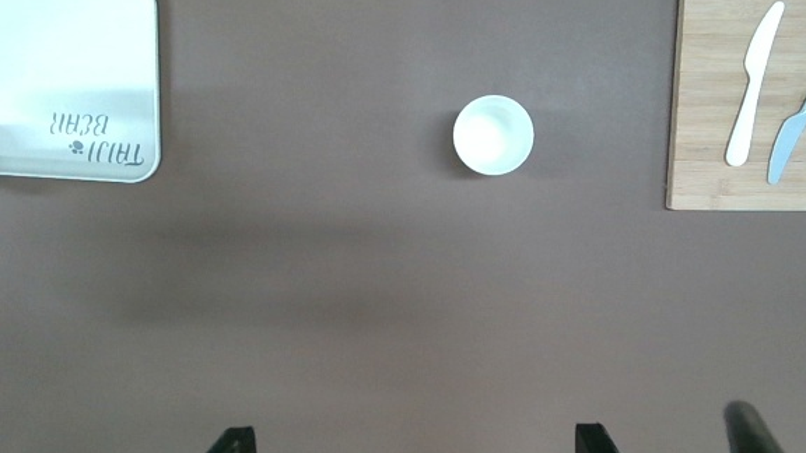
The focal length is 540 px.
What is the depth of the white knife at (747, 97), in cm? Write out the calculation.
True size ≈ 17.0 cm
Edge pixels: (731, 165), (771, 5)
Apparent size = √((771 − 731)² + (165 − 5)²) = 165 px
Depth = focal length × true size ÷ apparent size = 540 × 17.0 ÷ 165 = 55.6 cm
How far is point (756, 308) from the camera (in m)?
0.627
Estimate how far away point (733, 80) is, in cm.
57.4
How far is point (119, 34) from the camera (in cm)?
58.0
